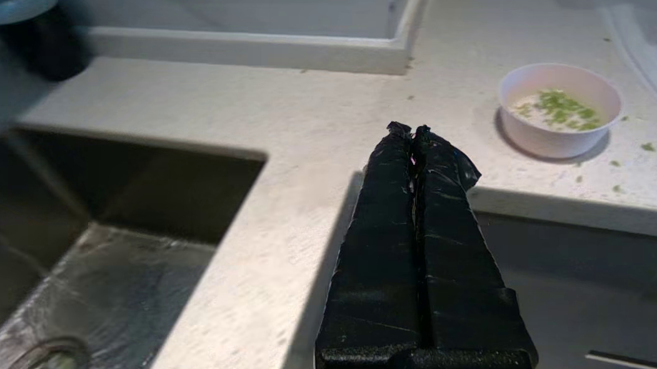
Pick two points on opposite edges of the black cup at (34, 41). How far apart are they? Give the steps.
Real span ≈ 9.4 cm
Endpoints: (17, 57), (66, 12)
Span in pixels = sqrt((66 - 17)^2 + (57 - 12)^2) = 67 px
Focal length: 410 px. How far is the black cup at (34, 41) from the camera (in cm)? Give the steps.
Distance from the camera = focal length * real span / span in pixels = 410 * 9.4 / 67 = 57.5 cm
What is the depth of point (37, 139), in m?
0.565
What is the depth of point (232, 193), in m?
0.531
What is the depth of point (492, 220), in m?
0.455
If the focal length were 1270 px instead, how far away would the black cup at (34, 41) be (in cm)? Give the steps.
Distance from the camera = focal length * real span / span in pixels = 1270 * 9.4 / 67 = 178.2 cm
